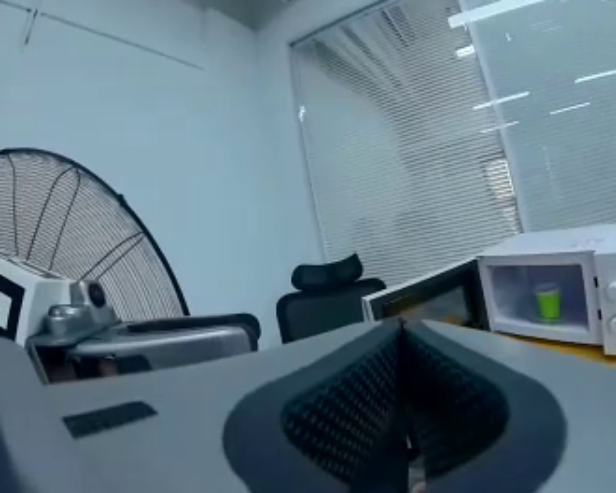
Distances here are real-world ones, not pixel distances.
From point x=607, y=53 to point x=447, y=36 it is 84.1 cm.
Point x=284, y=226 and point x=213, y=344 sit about 168.3 cm from each other.
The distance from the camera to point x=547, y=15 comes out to 71.3 cm.
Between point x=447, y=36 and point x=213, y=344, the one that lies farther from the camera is point x=447, y=36.
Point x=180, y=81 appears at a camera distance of 136.9 cm.
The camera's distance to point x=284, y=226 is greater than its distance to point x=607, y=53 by 125.6 cm.
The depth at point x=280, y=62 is 166.9 cm.
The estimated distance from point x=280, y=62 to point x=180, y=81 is 68.1 cm.
